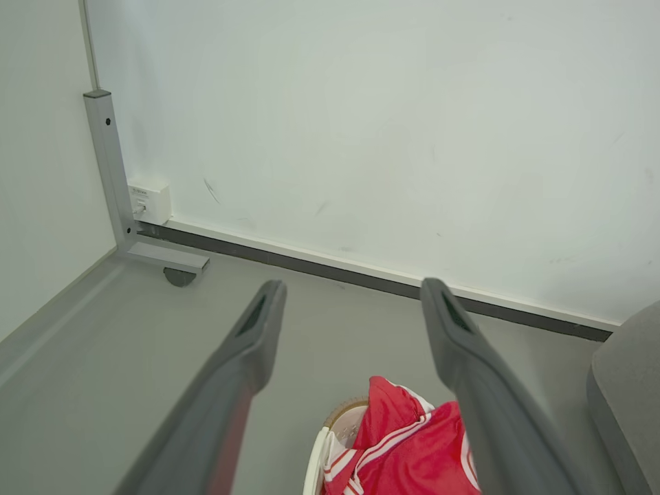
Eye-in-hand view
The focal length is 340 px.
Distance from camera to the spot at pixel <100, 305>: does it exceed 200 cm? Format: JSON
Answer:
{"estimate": false}
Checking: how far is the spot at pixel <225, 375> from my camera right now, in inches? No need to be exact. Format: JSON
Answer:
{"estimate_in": 3}
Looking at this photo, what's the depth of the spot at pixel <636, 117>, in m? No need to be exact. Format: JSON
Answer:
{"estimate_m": 0.57}
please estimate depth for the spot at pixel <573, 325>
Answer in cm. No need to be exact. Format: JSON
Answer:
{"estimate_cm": 82}
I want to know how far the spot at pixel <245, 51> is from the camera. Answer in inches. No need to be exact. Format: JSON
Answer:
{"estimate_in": 25}
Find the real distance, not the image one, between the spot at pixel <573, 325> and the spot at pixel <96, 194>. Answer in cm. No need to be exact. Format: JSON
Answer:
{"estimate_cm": 112}
